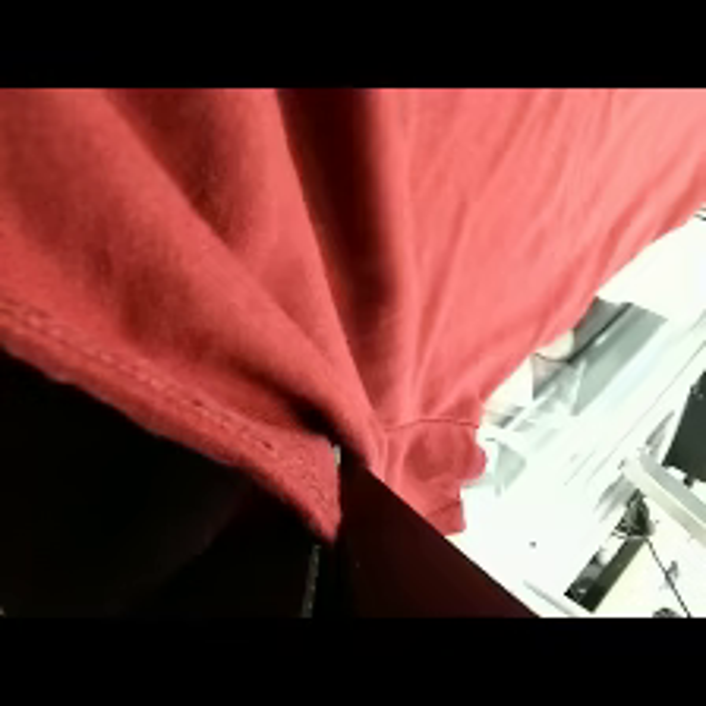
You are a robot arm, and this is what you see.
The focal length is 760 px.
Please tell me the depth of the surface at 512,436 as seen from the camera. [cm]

46.4

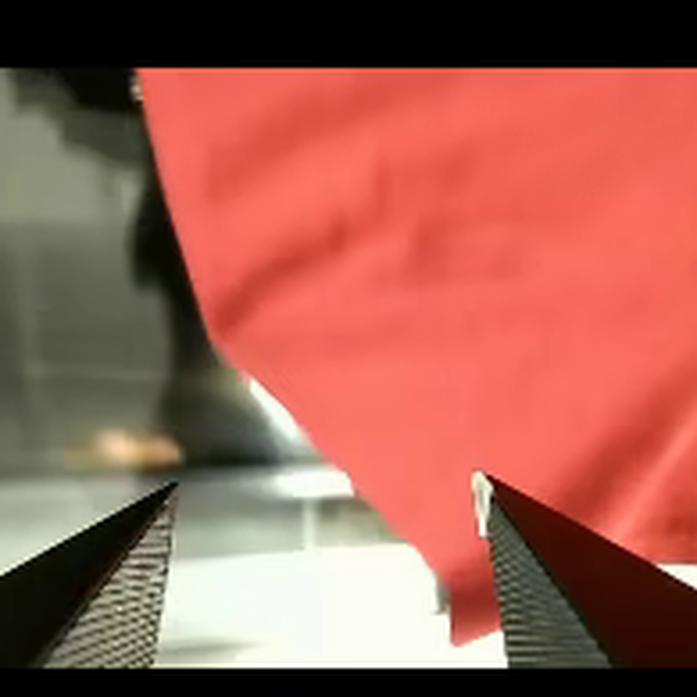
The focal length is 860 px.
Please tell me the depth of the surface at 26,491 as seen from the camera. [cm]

26.1

